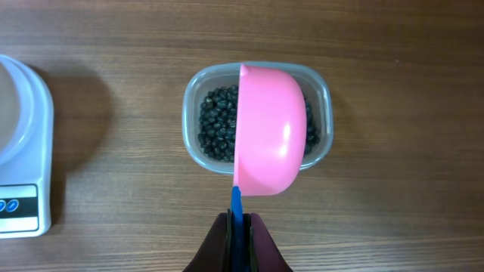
Question: What's the depth of the pink scoop in this frame?
Answer: approximately 10.7 cm

Question: What is the true length of the pink scoop, not its size in pixels?
Answer: approximately 6.0 cm

Question: Give the 3D distance separating the bowl at 219,75 and the scale at 27,110.
Answer: approximately 22.3 cm

Question: If I'm looking through this camera, how far away is the scale?
Answer: approximately 27.6 cm

